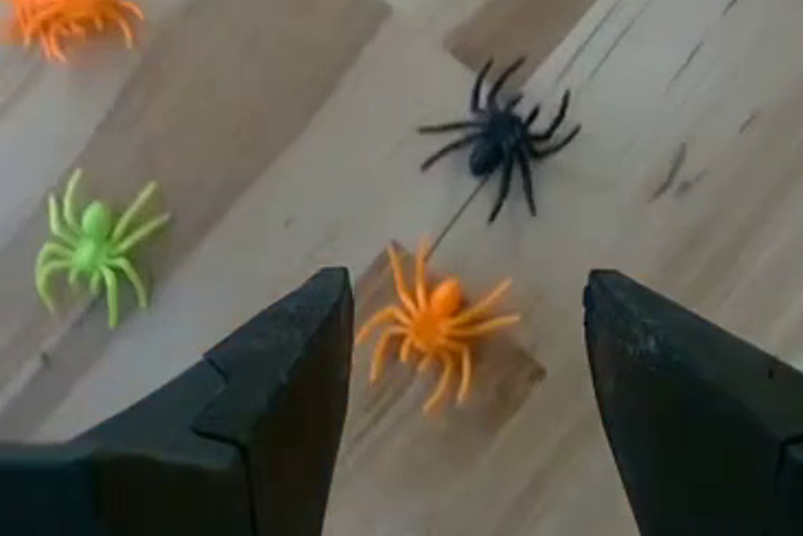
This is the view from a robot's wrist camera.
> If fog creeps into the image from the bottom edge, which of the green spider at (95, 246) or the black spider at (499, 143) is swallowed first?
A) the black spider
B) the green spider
B
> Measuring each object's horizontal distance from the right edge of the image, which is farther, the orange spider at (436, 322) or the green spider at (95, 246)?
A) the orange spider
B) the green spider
B
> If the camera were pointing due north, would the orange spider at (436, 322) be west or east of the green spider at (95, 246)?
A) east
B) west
A
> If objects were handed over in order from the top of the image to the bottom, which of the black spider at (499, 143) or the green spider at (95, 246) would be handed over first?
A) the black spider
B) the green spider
A
